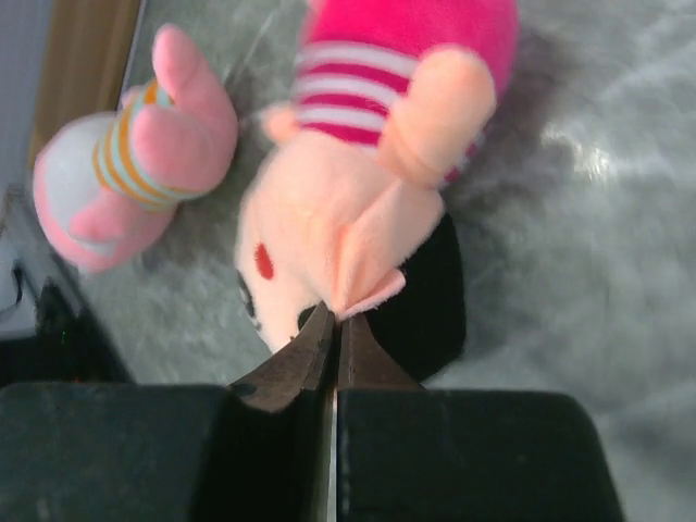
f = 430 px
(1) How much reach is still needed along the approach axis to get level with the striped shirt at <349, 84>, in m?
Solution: About 0.064 m.
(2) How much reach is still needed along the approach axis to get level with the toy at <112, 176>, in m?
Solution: About 0.126 m.
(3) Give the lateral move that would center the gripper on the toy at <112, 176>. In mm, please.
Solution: About 148 mm to the left, I think.
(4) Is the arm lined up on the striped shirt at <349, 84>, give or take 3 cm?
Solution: No.
